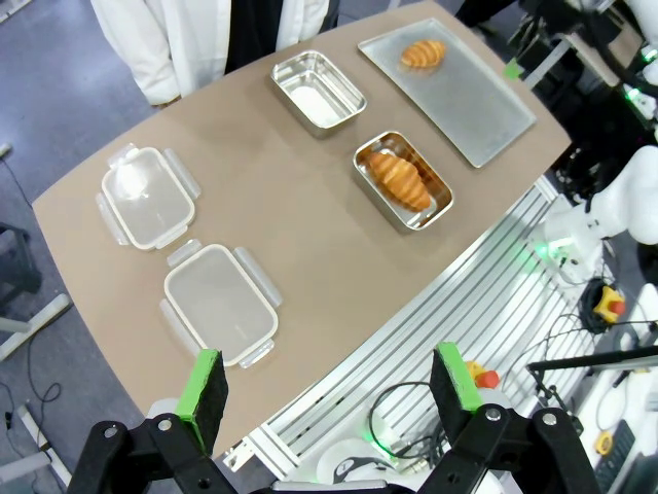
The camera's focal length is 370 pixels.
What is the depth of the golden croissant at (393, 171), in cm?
70.1
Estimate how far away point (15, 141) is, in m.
1.446
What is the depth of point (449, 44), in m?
0.876
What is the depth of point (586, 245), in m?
0.804
